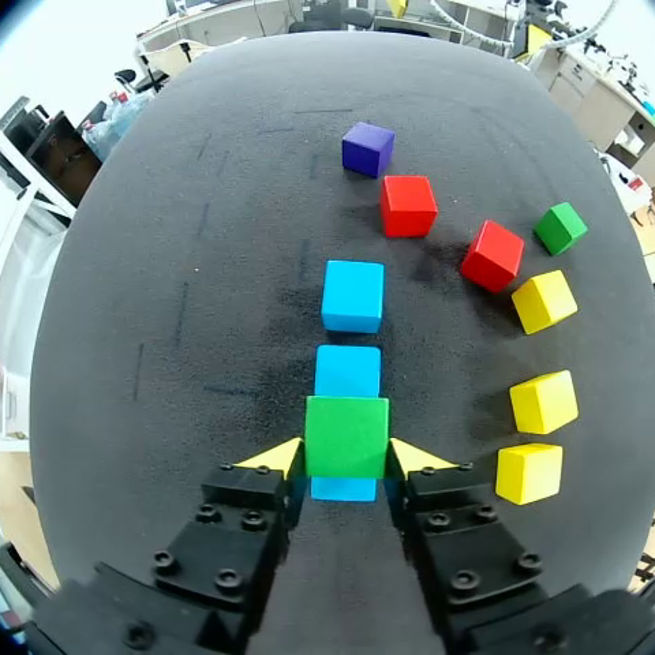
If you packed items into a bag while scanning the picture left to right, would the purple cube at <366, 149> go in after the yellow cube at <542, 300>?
no
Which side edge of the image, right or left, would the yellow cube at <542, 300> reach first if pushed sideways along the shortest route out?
right
